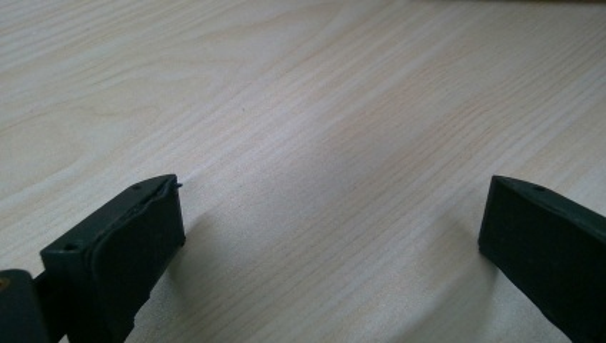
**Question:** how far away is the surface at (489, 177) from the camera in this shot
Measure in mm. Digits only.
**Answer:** 106

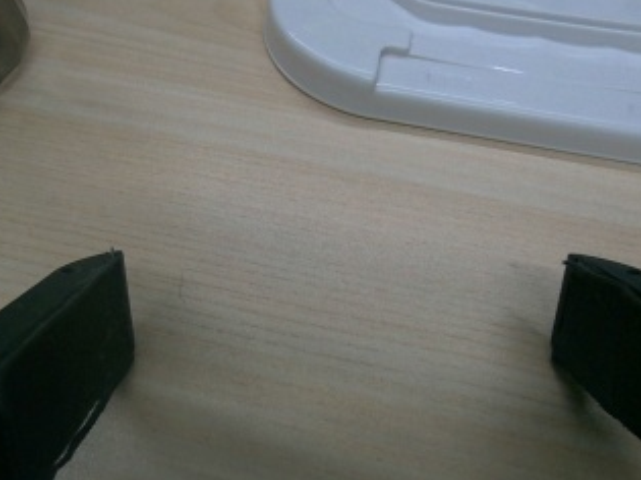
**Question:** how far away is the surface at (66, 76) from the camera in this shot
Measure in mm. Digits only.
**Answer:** 130

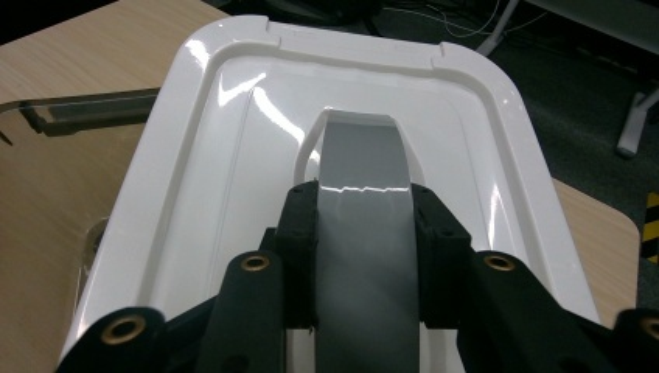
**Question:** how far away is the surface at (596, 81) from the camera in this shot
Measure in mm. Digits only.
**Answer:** 1751

